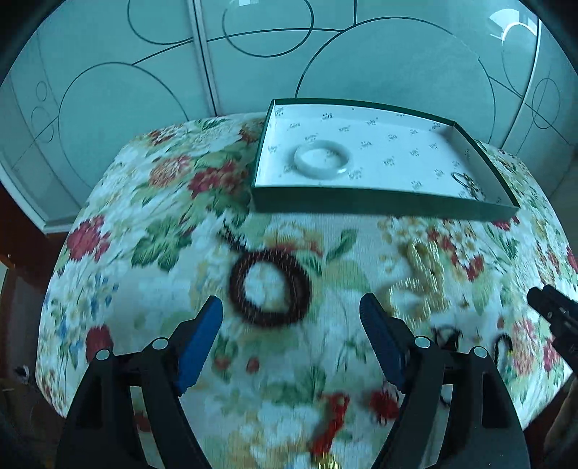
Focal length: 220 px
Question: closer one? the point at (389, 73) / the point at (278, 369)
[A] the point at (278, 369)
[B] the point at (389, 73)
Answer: [A]

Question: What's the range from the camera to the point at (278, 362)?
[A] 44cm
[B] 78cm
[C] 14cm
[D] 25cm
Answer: [C]

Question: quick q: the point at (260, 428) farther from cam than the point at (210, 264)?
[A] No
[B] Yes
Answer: [A]

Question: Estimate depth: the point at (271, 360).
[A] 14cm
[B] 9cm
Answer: [A]

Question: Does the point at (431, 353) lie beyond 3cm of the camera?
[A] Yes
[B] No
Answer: [A]

